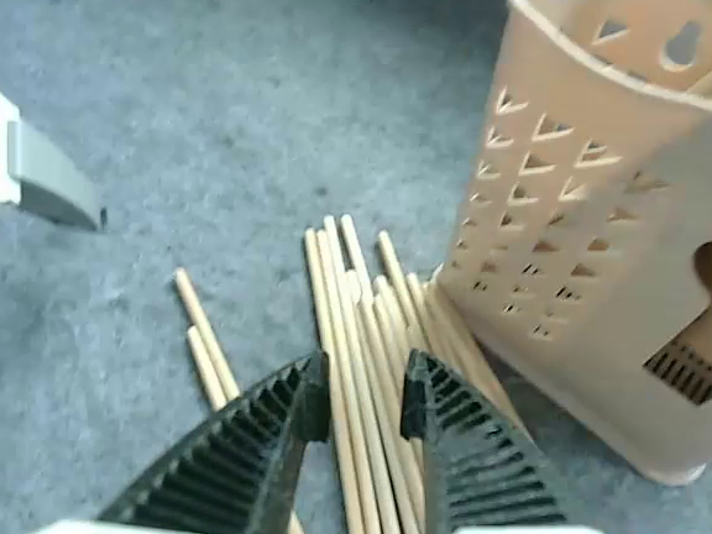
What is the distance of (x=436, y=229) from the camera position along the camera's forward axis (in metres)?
0.309

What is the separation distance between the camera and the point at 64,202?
21.4 cm

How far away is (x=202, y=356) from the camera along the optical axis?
25.1cm

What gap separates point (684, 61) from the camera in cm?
39.6

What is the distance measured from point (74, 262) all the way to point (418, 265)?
0.173 metres

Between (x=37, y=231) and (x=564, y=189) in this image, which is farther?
(x=37, y=231)

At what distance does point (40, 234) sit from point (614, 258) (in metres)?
0.269

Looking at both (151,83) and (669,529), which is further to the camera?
(151,83)

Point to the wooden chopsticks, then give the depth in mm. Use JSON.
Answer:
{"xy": [339, 289], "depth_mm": 275}

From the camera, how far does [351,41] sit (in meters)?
0.412

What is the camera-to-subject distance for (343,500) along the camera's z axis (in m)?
0.223

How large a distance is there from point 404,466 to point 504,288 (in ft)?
0.276

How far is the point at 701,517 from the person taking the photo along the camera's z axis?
227 mm

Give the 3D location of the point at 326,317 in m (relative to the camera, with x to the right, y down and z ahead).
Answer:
(-0.014, 0.024, 0.265)

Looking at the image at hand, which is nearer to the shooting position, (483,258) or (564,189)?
(564,189)

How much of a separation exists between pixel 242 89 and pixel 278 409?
303 millimetres

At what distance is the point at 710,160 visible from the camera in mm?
138

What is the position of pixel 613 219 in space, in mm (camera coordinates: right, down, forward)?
(80, -15, 172)
